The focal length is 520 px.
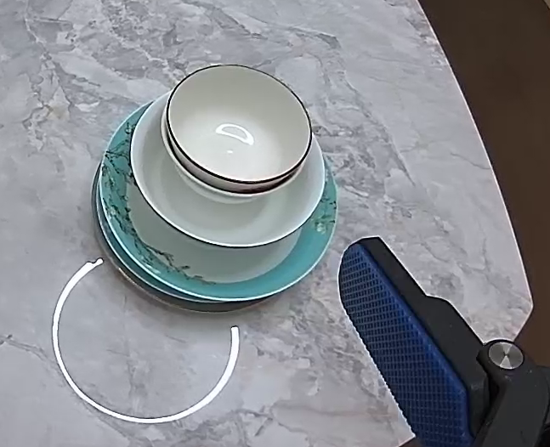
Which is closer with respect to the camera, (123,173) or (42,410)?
(42,410)

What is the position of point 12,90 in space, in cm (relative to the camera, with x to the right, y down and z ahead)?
(-26.5, -13.1, 47.2)

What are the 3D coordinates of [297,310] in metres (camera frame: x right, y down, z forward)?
(0.023, 0.078, 0.468)

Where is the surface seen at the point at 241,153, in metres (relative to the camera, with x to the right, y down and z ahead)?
(-0.025, -0.053, 0.399)

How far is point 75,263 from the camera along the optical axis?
42.3cm

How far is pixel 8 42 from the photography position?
496mm

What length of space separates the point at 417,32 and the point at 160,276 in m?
0.53

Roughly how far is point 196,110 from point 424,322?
0.33 meters

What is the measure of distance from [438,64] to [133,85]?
0.42 meters

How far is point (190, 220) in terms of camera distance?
1.267ft

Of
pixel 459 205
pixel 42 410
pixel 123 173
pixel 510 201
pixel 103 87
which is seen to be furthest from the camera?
pixel 510 201

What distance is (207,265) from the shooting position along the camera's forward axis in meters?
0.41

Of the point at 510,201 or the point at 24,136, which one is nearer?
the point at 24,136

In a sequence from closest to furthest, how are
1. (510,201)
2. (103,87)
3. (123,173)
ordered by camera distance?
(123,173)
(103,87)
(510,201)

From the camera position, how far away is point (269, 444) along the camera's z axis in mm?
409

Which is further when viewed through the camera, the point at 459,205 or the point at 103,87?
the point at 459,205

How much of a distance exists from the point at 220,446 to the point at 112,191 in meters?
0.23

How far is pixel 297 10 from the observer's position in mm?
653

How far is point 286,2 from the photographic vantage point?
25.82 inches

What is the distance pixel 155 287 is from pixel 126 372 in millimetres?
73

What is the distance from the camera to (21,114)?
18.28 inches

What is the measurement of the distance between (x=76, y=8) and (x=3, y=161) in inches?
8.99

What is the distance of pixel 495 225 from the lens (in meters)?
0.58
